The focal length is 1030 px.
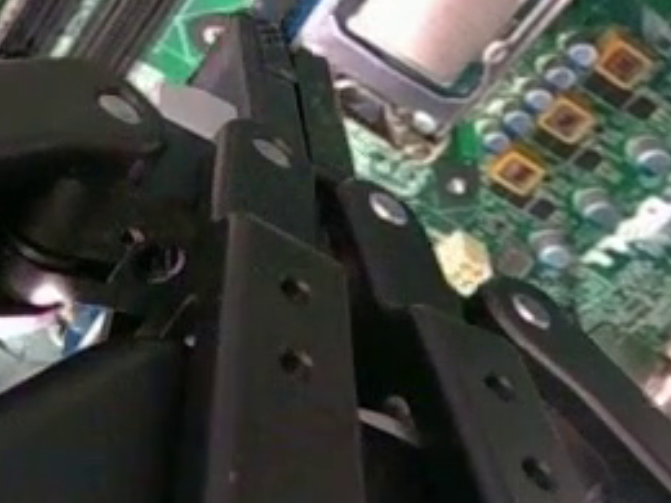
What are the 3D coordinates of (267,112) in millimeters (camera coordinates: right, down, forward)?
(-10, -19, 142)

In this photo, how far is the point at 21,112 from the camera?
0.343 ft

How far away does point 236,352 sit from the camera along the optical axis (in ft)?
0.28

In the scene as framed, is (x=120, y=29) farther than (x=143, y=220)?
Yes

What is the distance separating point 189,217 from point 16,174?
2.2 cm

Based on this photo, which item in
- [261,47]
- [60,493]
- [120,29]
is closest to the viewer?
[60,493]

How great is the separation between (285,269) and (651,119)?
0.19 m

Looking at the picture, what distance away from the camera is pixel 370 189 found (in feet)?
0.45

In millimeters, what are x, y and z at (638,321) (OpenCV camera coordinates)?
(83, 19, 303)

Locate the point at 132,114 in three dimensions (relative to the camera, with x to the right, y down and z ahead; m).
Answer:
(-0.024, -0.016, 0.118)

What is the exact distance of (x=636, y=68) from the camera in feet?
0.81

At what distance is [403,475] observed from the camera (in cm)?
9.4

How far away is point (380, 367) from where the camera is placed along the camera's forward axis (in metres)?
0.11

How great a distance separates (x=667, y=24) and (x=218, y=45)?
12.9 centimetres

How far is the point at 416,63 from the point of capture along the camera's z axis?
245 mm

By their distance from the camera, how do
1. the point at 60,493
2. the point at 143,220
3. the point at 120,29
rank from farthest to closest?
the point at 120,29 → the point at 143,220 → the point at 60,493

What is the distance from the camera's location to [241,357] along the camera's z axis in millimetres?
84

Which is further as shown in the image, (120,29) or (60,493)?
(120,29)

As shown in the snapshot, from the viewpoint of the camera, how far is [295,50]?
164 mm

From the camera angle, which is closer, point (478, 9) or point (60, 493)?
point (60, 493)

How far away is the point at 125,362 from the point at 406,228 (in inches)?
2.14

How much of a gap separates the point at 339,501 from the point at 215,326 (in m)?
0.02

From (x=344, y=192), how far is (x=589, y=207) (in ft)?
0.51
